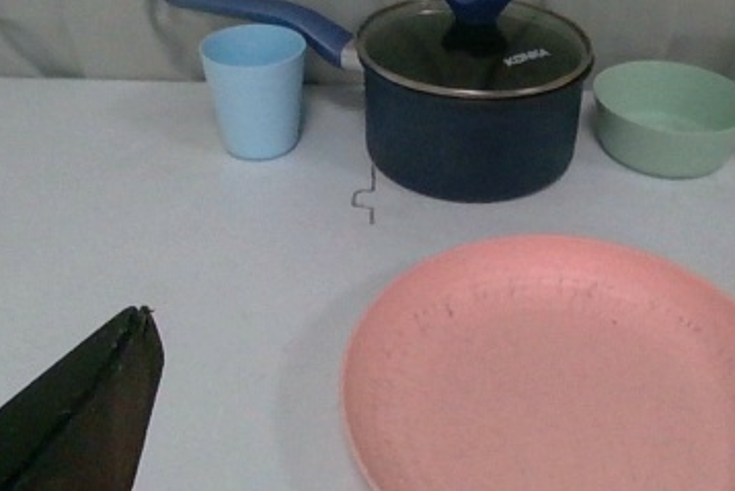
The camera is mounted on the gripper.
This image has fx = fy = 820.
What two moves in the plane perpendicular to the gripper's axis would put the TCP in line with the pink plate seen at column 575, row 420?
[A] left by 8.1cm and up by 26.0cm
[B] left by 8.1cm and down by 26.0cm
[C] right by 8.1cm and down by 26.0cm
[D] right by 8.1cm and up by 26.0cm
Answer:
C
